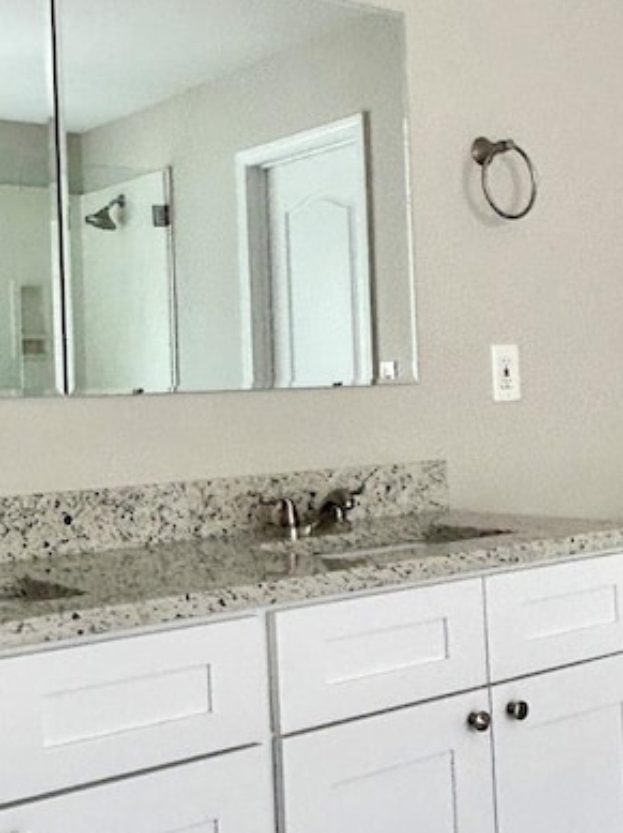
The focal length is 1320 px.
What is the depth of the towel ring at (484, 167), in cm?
274.8
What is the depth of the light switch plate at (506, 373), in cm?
277.5
